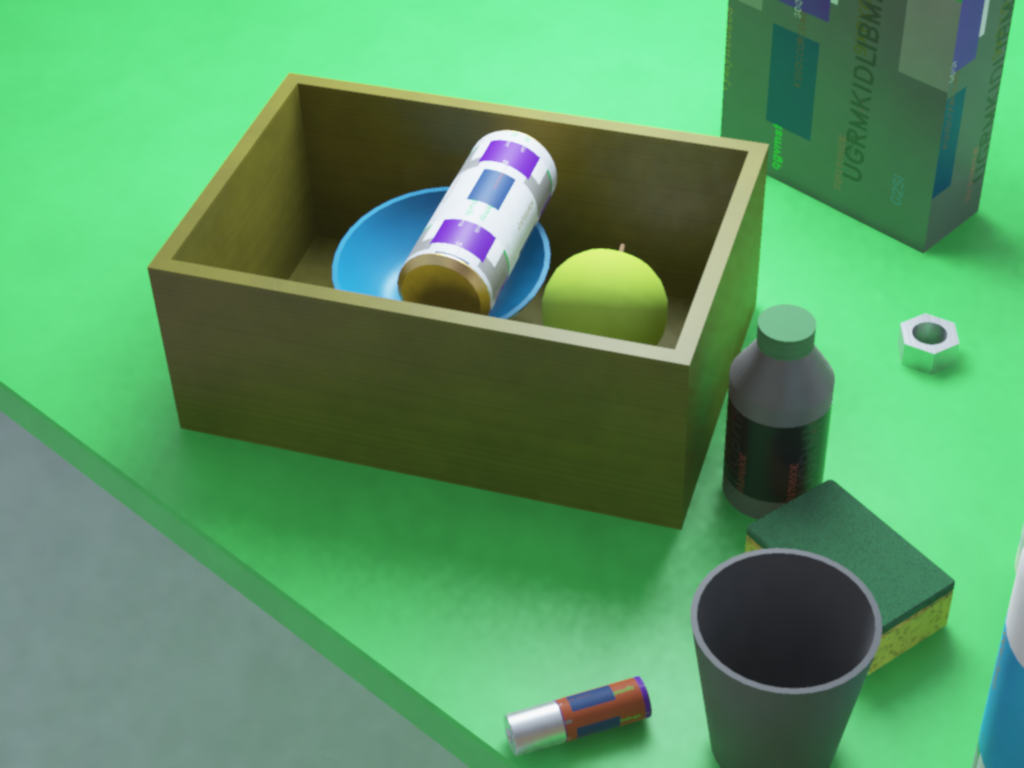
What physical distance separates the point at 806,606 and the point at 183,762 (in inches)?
50.21

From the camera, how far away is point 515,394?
38.01 inches

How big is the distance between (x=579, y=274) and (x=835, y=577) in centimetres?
22.7

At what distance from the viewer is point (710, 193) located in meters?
1.079

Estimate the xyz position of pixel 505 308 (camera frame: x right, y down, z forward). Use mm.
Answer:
(-4, -44, 1068)

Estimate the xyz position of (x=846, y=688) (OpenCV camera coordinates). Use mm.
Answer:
(148, 134, 806)

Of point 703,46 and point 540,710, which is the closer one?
point 540,710

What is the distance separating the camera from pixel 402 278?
0.979 meters

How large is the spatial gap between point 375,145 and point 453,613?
32.5 centimetres

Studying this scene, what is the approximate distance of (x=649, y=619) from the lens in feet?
3.113

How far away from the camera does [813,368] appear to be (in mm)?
943

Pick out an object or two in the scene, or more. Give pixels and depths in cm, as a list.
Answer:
- cup [781,645]: 88.8 cm
- can [480,225]: 98.8 cm

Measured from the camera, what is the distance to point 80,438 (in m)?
1.063

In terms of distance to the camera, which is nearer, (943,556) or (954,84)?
(943,556)

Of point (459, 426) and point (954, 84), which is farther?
point (954, 84)

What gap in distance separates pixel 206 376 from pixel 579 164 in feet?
0.840

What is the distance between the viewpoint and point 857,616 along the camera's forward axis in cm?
84.6

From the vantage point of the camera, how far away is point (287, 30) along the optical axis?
139.4cm
